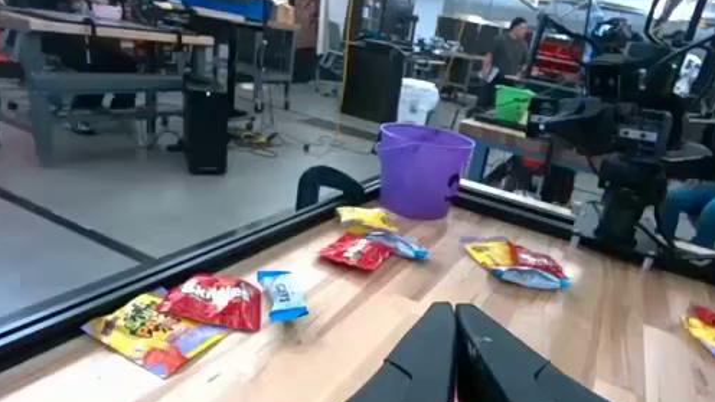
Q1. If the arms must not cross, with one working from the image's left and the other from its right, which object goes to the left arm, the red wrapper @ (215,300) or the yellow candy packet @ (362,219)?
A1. the red wrapper

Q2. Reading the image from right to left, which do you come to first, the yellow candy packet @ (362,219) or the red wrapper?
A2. the yellow candy packet

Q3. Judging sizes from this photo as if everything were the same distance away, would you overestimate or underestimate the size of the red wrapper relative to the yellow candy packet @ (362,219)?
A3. overestimate

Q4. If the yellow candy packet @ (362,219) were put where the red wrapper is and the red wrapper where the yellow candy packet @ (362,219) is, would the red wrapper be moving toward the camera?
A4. no

